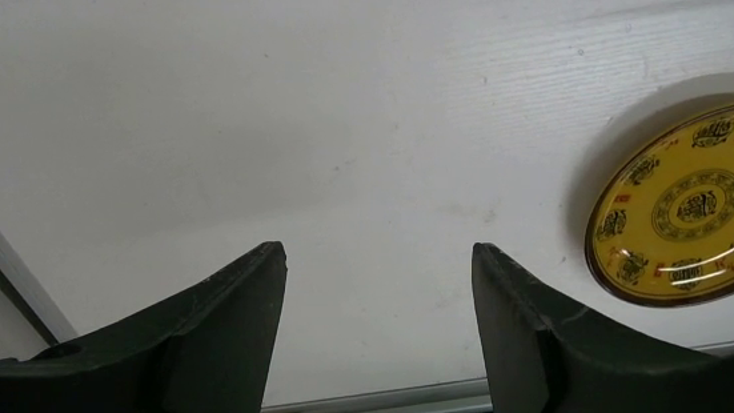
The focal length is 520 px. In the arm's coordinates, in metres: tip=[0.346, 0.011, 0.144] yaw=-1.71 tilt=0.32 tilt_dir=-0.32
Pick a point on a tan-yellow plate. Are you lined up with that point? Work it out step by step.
Tan-yellow plate: at (709, 209)
Spot straight below the gripper: (368, 84)
Gap right in the picture ≈ 0.204 m
Gap up in the picture ≈ -0.087 m
Picture right, in the arm's axes = (cos(yaw), sin(yaw)) = (cos(-1.71), sin(-1.71)) = (-0.139, -0.990)
Picture up, in the arm's axes = (-sin(yaw), cos(yaw)) = (0.990, -0.139)
Move = gap right × picture right + gap up × picture up = 0.204 × (-0.139, -0.990) + (-0.087) × (0.990, -0.139) = (-0.114, -0.190) m
Goal = tip + move = (0.346, 0.011) + (-0.114, -0.190) = (0.232, -0.179) m
Length of the move = √((-0.114)² + (-0.190)²) = 0.222 m
Lined up (within 0.02 m)? 0.222 ≥ 0.02, so no
